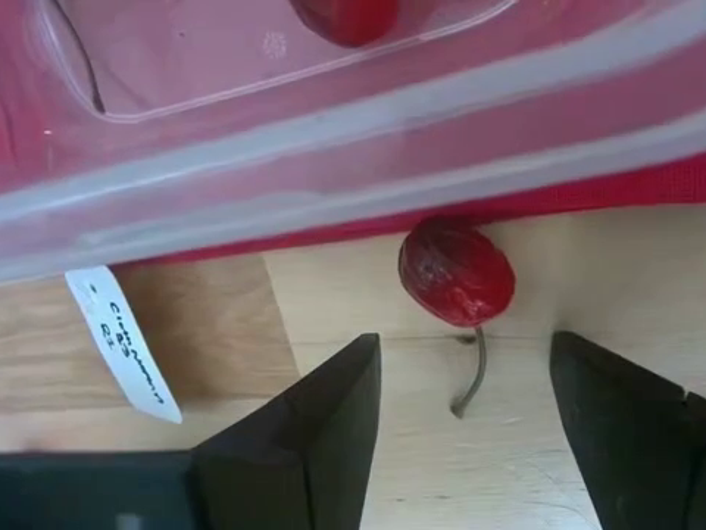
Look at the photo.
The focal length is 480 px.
i need to know: does the red fruit at column 353, row 22 go farther from the camera or closer to the camera when it's moved to the white paper tag? -> Farther
Lateral avoidance of the white paper tag: which direction should the gripper move? -> Right
Going by the picture alone, is the white paper tag up or down from the red fruit at column 353, row 22? One word. -> Down
To bring the red fruit at column 353, row 22 to the white paper tag, should the robot move it toward the left or the right side of the image? -> Left
